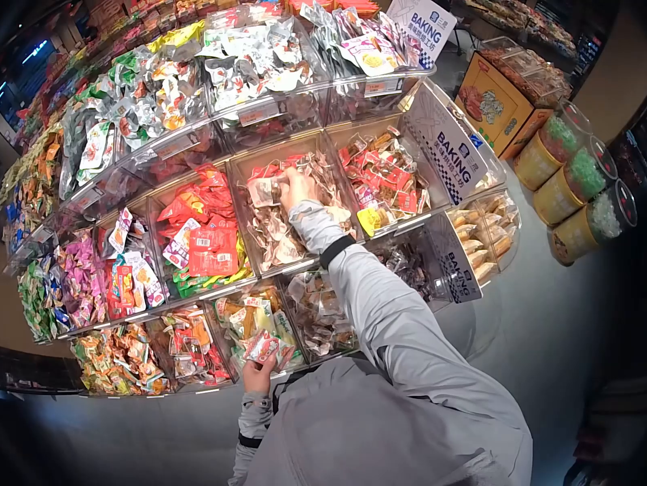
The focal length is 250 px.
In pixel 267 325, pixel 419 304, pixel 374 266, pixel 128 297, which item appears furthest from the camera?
pixel 267 325

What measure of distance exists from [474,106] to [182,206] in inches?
106.37

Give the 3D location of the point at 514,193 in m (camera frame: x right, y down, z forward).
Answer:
(1.925, -0.479, 1.930)

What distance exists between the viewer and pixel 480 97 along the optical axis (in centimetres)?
179.9

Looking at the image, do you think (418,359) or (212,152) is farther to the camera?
(212,152)

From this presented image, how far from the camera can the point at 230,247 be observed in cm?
58.6

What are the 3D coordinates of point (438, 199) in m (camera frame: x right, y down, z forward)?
(0.323, -0.120, 0.641)

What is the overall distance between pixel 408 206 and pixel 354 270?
0.356 m

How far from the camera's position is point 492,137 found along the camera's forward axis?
184.1 cm

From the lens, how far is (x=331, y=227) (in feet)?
1.317

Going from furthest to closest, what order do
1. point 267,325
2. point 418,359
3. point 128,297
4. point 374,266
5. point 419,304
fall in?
point 267,325
point 128,297
point 374,266
point 419,304
point 418,359

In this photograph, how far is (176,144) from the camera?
40.0 cm

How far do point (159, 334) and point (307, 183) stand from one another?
0.750 metres

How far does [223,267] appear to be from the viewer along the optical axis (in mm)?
563

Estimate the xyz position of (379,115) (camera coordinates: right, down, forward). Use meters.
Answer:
(0.151, -0.347, 0.602)

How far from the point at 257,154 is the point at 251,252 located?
0.812 feet

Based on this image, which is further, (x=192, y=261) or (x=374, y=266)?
(x=192, y=261)

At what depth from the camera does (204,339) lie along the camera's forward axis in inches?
26.93

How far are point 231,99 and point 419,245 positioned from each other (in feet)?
2.355

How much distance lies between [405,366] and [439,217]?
509 mm

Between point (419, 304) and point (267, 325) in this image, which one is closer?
point (419, 304)

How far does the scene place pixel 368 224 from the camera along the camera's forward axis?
53.7cm

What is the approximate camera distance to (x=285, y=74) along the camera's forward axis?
1.207 ft
